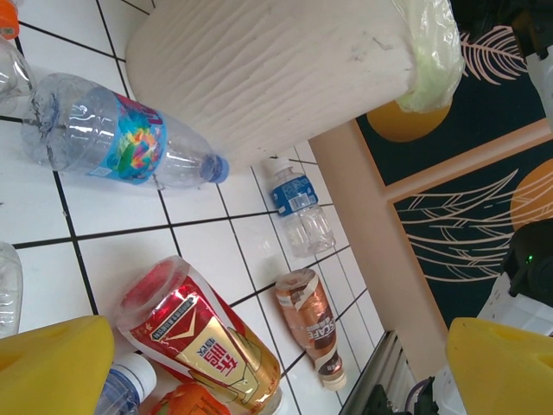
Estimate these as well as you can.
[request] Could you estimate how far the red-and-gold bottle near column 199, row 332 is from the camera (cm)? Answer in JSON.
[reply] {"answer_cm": 24.3}
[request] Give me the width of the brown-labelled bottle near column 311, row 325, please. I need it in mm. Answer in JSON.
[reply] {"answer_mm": 55}
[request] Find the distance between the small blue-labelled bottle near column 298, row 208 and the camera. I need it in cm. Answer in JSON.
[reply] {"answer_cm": 51.2}
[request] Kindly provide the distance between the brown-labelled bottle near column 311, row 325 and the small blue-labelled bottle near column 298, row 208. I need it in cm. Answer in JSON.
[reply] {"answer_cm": 17.2}
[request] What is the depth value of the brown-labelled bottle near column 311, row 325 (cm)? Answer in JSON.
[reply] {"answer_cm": 41.8}
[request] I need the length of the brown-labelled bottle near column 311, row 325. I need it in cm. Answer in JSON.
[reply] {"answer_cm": 17.1}
